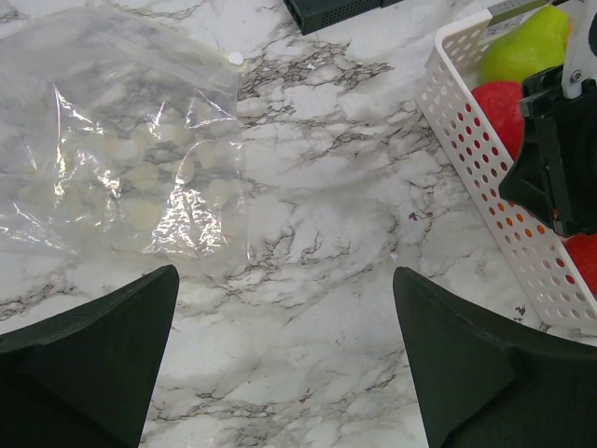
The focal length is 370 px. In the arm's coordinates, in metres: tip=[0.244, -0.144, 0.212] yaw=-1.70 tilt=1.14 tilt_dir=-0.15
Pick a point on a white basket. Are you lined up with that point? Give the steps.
White basket: pixel (550, 279)
Where the gripper would land, going straight down: (282, 304)
Gap right in the picture ≈ 0.229 m
Gap up in the picture ≈ 0.018 m
Picture right, in the arm's axes = (cos(yaw), sin(yaw)) = (cos(-1.70), sin(-1.70)) = (-0.129, -0.992)
Picture up, in the arm's axes = (-sin(yaw), cos(yaw)) = (0.992, -0.129)
Move = gap right × picture right + gap up × picture up = 0.229 × (-0.129, -0.992) + 0.018 × (0.992, -0.129) = (-0.012, -0.229) m
New position = tip + move = (0.244, -0.144) + (-0.012, -0.229) = (0.232, -0.373) m
Distance to move = √((-0.012)² + (-0.229)²) = 0.229 m
Lined up (within 0.02 m)? 0.229 ≥ 0.02, so no
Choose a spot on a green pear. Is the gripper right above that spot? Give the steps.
Green pear: pixel (534, 47)
Where the gripper would land, going straight down: (282, 304)
Gap right in the picture ≈ 0.228 m
Gap up in the picture ≈ 0.227 m
Picture right, in the arm's axes = (cos(yaw), sin(yaw)) = (cos(-1.70), sin(-1.70)) = (-0.129, -0.992)
Picture up, in the arm's axes = (-sin(yaw), cos(yaw)) = (0.992, -0.129)
Move = gap right × picture right + gap up × picture up = 0.228 × (-0.129, -0.992) + 0.227 × (0.992, -0.129) = (0.196, -0.255) m
New position = tip + move = (0.244, -0.144) + (0.196, -0.255) = (0.440, -0.399) m
Distance to move = √(0.196² + (-0.255)²) = 0.322 m
Lined up (within 0.02 m)? 0.322 ≥ 0.02, so no
